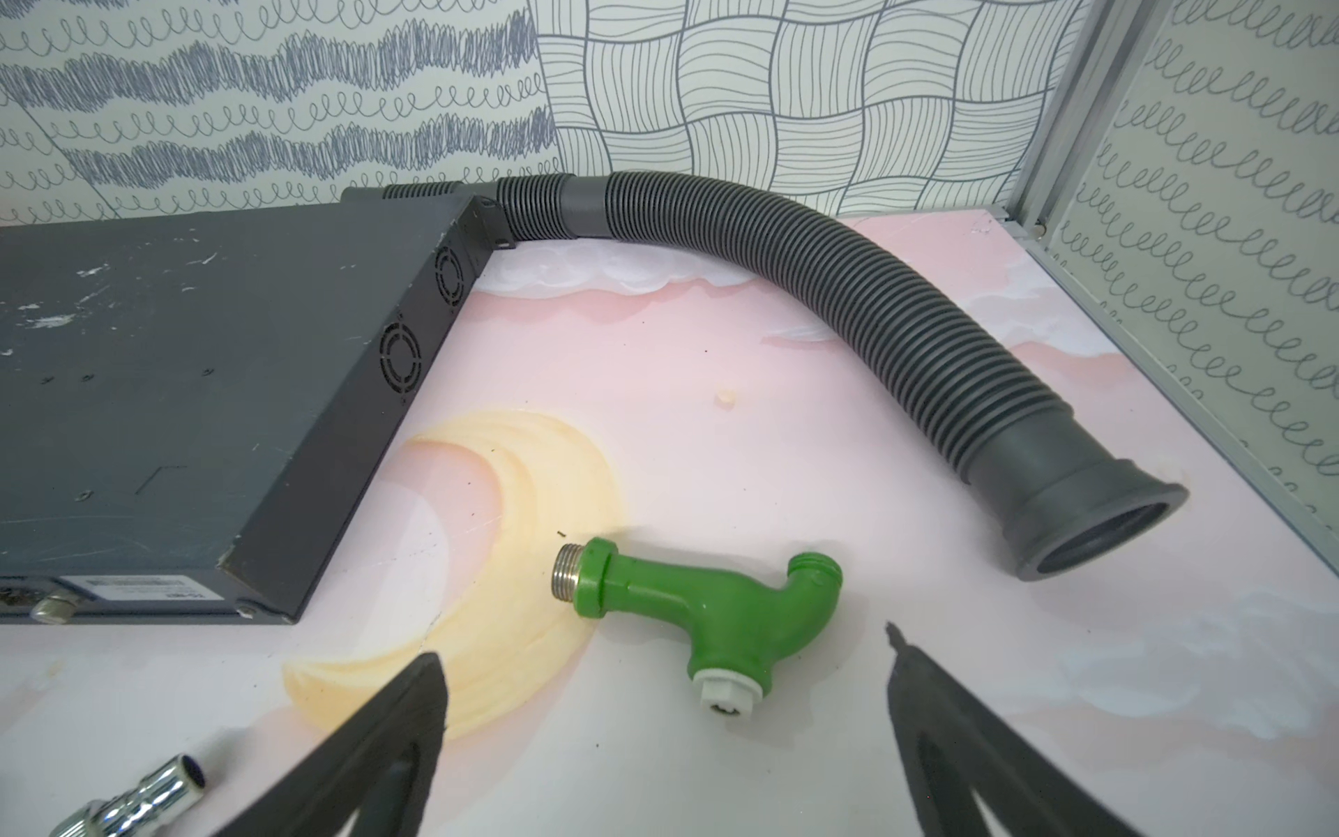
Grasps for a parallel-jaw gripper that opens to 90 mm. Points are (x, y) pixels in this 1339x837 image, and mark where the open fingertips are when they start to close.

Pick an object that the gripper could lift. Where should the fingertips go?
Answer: [[689, 541], [713, 793]]

